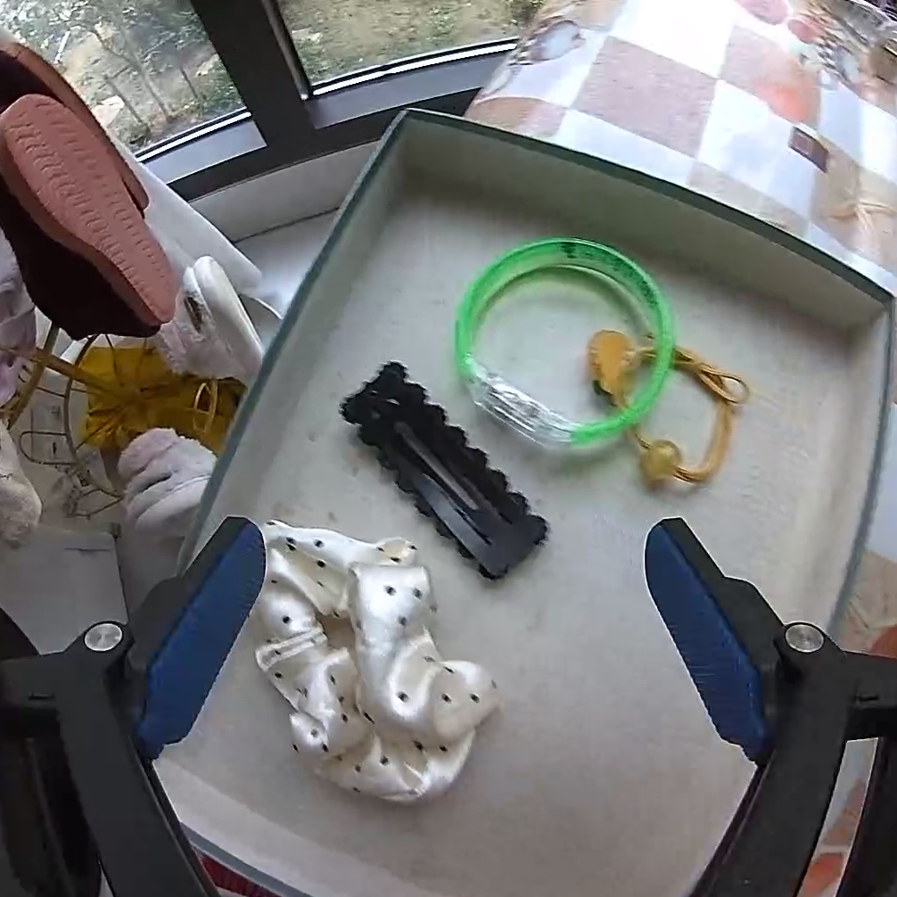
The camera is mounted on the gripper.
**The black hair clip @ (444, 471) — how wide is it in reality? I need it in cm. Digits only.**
2.7

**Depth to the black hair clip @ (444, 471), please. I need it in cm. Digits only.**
18.4

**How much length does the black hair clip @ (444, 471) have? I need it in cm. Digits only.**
8.2

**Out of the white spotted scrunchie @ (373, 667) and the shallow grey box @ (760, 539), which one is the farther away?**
shallow grey box

